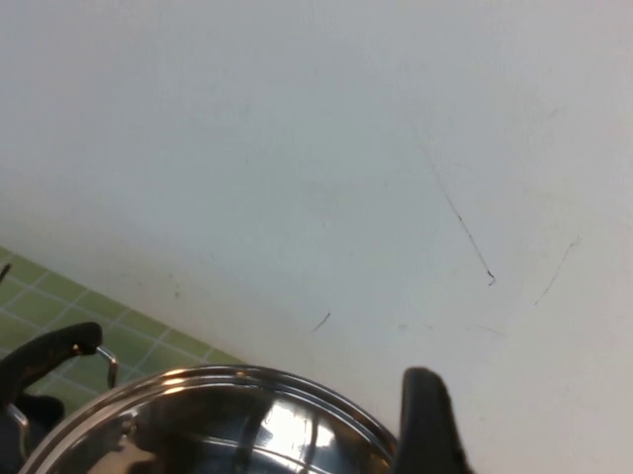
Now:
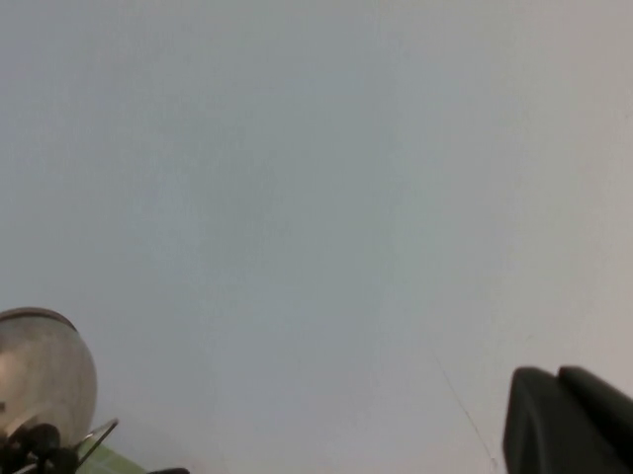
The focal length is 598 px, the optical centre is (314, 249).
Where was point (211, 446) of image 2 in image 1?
[156, 271]
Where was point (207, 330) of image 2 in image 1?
[126, 136]
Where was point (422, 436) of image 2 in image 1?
[404, 257]
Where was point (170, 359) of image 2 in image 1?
[88, 174]
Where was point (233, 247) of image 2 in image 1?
[140, 18]
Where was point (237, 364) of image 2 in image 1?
[172, 178]
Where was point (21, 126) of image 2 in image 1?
out of view
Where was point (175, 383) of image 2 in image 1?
[100, 202]
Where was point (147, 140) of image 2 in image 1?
out of view
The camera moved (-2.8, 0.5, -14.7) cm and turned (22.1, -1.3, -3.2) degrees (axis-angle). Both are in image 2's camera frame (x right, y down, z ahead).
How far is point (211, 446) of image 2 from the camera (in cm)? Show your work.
Match in image 1: (156, 271)
Lens distortion: small
Corrected for the turn = (156, 271) rotated by (-22.1, 1.3, 3.2) degrees = (149, 507)
Shift in x = 149 − 211 = -62 px
Pixels from centre = 149 − 314 = -165 px
Depth = (focal length × move right − pixels from centre × move ahead) ÷ shift = (598 × (-2.8) − (-165) × (-14.7)) ÷ (-62) = (-1674.4 − 2425.5) ÷ (-62) = -4099.9 ÷ (-62) = 66.1 cm
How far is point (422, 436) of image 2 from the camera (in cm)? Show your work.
Match in image 1: (404, 257)
Lens distortion: small
Corrected for the turn = (404, 257) rotated by (-22.1, 1.3, 3.2) degrees = (419, 508)
Shift in y = 508 − 436 = 72 px
Pixels from centre = 508 − 249 = 259 px
Depth = (focal length × move down − pixels from centre × move ahead) ÷ shift = (598 × 0.5 − 259 × (-14.7)) ÷ 72 = (299 − (-3807.3)) ÷ 72 = 4106.3 ÷ 72 = 57.0 cm
